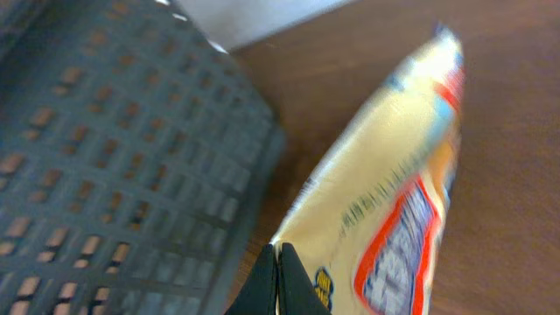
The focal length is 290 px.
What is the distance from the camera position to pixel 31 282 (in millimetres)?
191

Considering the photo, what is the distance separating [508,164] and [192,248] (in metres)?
0.281

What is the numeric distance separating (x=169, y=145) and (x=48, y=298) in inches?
5.53

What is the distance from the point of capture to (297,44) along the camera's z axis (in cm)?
51.0

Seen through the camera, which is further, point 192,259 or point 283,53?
point 283,53

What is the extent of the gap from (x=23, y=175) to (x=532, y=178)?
1.128 feet

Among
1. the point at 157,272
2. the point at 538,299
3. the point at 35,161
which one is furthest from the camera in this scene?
the point at 157,272

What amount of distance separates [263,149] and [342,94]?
12.4 centimetres

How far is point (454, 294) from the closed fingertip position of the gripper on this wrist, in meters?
0.167

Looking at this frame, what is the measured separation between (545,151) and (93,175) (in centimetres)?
32.9

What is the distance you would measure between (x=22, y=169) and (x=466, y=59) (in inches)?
14.72

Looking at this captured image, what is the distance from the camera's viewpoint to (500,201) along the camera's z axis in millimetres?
201

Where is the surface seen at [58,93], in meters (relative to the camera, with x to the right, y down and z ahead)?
(-0.155, -0.045, 0.196)

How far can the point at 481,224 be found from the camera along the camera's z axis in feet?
0.664

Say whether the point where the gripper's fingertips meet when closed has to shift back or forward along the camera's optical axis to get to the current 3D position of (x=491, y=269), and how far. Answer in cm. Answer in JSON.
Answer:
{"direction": "forward", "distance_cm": 9.2}

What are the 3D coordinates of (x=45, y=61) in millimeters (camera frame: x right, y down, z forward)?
(-159, -65, 190)

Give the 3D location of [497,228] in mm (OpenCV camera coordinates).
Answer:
(150, 49, 195)

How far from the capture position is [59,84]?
19.6 cm

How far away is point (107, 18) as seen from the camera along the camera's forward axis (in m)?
0.218

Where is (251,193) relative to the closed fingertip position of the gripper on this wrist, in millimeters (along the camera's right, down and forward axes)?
(-35, 9, 251)

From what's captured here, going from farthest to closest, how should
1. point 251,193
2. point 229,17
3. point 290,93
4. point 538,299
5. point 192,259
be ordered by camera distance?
point 229,17 > point 290,93 > point 251,193 > point 192,259 > point 538,299

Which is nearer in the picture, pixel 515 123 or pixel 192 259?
pixel 515 123

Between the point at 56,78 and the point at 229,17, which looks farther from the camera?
the point at 229,17

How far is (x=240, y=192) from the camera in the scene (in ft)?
1.080

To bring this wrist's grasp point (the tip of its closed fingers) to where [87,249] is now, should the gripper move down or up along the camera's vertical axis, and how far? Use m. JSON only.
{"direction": "down", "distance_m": 0.036}

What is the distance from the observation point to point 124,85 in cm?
22.8

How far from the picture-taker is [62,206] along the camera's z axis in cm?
20.0
